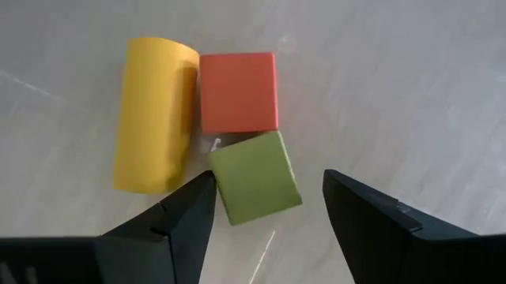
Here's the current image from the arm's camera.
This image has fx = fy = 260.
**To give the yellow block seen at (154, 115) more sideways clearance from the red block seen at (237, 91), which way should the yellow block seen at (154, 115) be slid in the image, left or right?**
left

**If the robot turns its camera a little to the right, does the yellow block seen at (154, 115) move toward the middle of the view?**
no

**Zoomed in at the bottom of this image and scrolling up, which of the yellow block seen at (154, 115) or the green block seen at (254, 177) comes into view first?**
the green block

